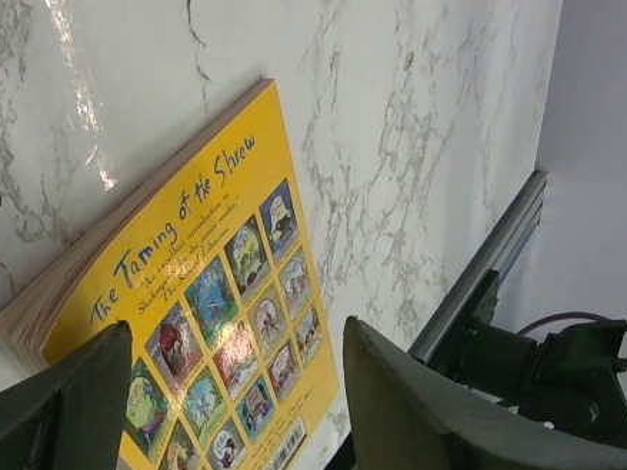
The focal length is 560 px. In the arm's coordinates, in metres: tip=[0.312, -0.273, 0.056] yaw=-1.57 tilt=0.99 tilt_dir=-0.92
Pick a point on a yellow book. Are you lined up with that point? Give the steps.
Yellow book: at (200, 259)
Going straight down, the gripper lands at: (142, 299)
Gap right in the image ~ 0.030 m
Gap up in the image ~ 0.004 m
Image right, in the arm's axes = (cos(yaw), sin(yaw)) = (cos(-1.57), sin(-1.57)) = (0.001, -1.000)
Image up, in the arm's axes = (-sin(yaw), cos(yaw)) = (1.000, 0.001)
Move = gap right * image right + gap up * image up = 0.030 * (0.001, -1.000) + 0.004 * (1.000, 0.001) = (0.004, -0.030) m
New position = tip + move = (0.312, -0.273) + (0.004, -0.030) = (0.316, -0.303) m
Distance to move = sqrt(0.004**2 + (-0.030)**2) = 0.030 m
Lined up (within 0.02 m)? 0.030 >= 0.02, so no
